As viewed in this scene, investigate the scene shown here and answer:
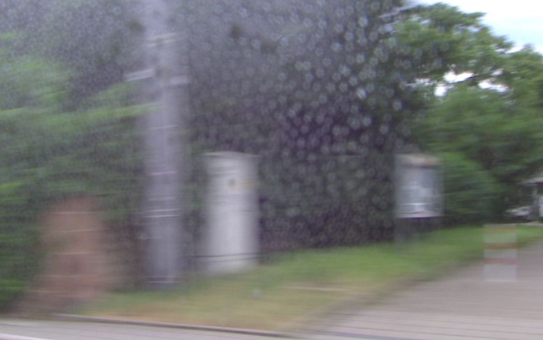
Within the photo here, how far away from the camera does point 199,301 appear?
820 centimetres

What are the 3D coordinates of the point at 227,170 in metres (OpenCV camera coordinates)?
(-0.77, 0.03, 10.91)

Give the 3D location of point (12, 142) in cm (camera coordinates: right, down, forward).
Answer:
(-404, -42, 979)

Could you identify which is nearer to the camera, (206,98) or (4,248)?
(4,248)

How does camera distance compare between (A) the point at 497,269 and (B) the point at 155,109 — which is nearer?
(B) the point at 155,109

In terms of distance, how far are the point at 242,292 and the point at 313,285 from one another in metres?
1.38

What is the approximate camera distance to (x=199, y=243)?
35.7 ft

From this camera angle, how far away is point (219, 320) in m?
7.47

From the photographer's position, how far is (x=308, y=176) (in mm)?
13980

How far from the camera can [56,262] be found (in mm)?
8659

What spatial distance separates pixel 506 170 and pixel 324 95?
1748 cm

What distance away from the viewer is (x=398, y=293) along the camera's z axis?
379 inches

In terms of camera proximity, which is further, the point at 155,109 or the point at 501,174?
the point at 501,174

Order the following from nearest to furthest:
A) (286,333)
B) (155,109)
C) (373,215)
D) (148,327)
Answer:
(286,333) → (148,327) → (155,109) → (373,215)

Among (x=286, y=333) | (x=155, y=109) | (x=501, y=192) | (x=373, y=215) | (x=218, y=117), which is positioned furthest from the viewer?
(x=501, y=192)

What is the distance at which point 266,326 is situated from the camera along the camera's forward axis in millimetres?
7256

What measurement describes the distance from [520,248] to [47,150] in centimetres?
1588

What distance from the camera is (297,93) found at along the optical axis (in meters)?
12.8

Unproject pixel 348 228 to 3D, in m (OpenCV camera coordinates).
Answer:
(1.96, 1.43, 16.37)

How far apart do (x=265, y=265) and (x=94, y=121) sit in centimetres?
497

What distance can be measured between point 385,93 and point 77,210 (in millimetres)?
9242

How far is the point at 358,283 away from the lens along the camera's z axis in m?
9.16

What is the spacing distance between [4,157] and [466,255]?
10251 mm
